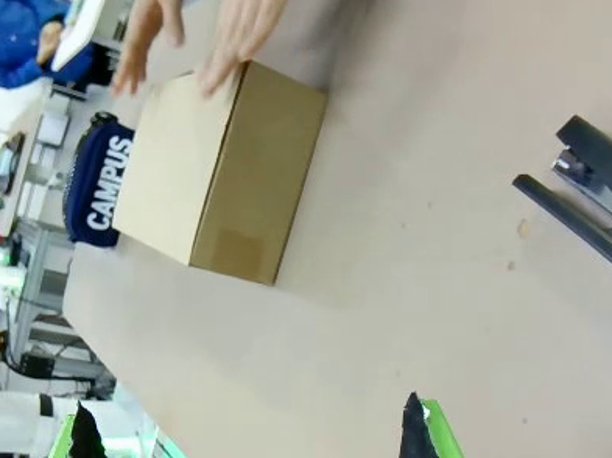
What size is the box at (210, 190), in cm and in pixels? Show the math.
Real size ≈ 17.6 cm
Edges: (190, 263), (246, 64)
Apparent size = √((246 - 190)² + (263 - 64)²) = 207 px
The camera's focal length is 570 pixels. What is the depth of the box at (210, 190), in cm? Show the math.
Depth = focal length × real size / apparent size = 570 × 17.6 / 207 = 48.5 cm
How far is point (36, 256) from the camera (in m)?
2.345
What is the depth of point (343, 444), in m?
0.394
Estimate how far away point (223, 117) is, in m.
0.476
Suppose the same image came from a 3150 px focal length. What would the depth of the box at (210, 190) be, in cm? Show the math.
Depth = focal length × real size / apparent size = 3150 × 17.6 / 207 = 267.8 cm
